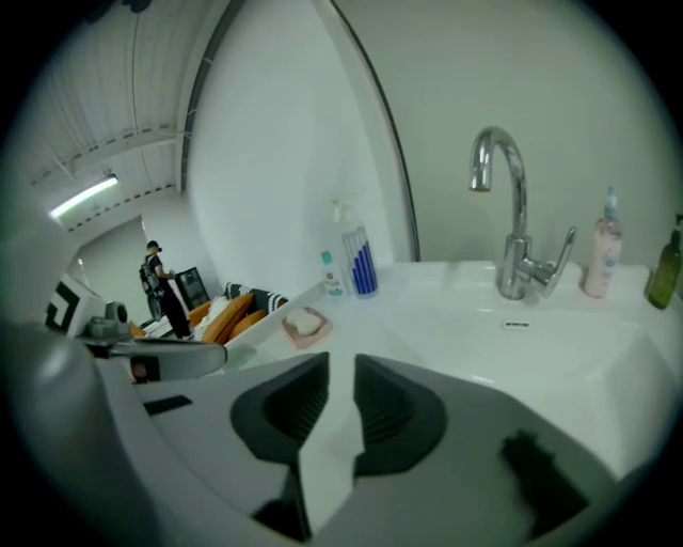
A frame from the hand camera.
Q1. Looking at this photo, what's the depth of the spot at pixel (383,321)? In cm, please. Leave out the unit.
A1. 29.8

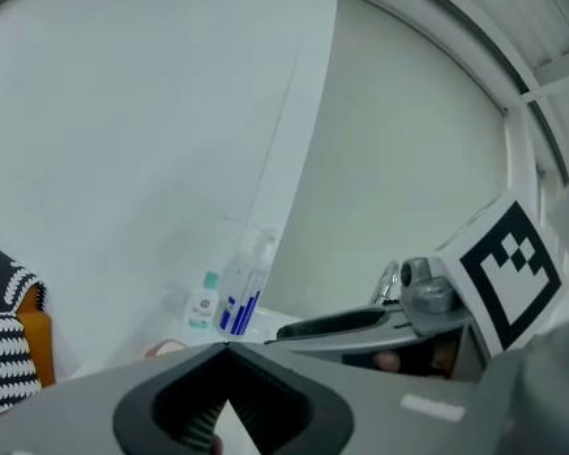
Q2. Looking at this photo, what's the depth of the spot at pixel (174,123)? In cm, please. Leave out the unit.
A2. 43.4

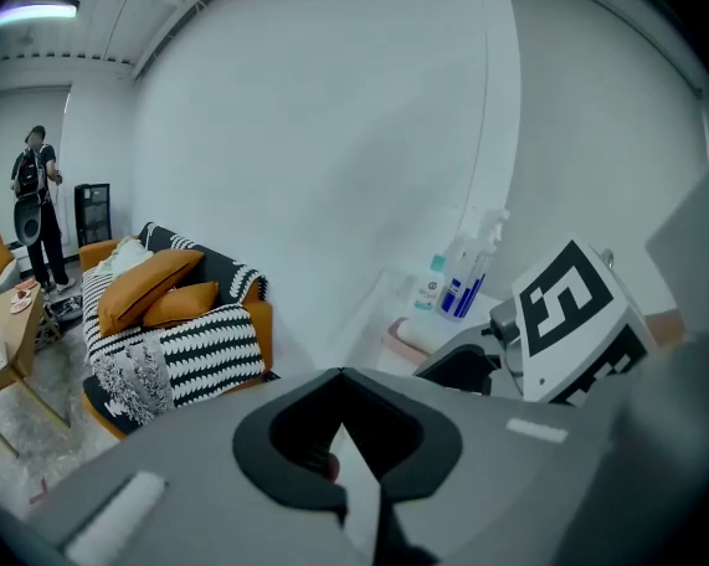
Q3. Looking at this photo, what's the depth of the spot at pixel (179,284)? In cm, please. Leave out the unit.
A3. 63.1

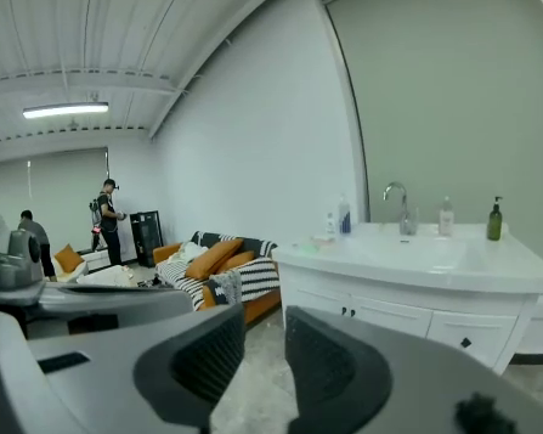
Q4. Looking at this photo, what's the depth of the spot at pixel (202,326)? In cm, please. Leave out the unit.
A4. 7.5

